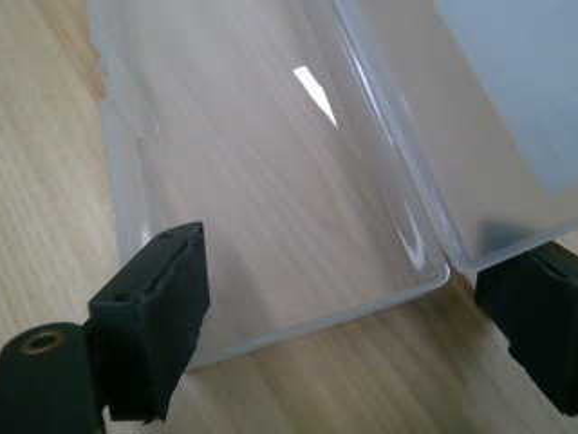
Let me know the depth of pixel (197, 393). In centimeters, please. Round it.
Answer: 10 cm
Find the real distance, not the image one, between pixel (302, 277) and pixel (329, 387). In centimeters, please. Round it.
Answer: 3 cm
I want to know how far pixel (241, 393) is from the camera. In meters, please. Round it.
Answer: 0.10 m
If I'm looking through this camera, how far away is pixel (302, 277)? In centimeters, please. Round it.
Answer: 11 cm
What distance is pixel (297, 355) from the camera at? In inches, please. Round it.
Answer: 4 in
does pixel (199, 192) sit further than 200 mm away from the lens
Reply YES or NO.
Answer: NO
